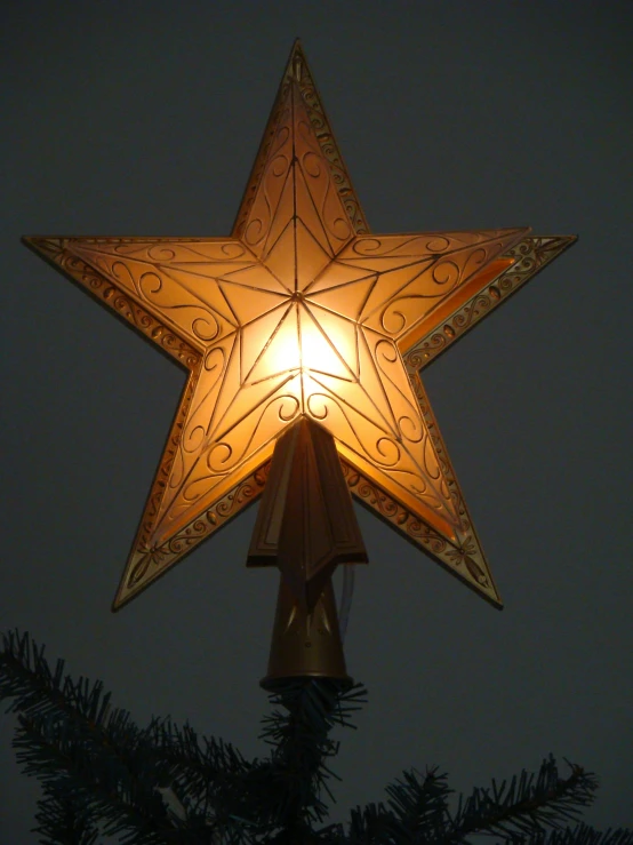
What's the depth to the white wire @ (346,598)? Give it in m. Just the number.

0.57

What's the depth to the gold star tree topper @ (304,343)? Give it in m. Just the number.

0.61

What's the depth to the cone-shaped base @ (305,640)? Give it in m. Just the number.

0.51

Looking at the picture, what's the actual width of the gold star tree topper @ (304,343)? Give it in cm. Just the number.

22

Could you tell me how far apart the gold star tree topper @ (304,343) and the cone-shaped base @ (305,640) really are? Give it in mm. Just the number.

149

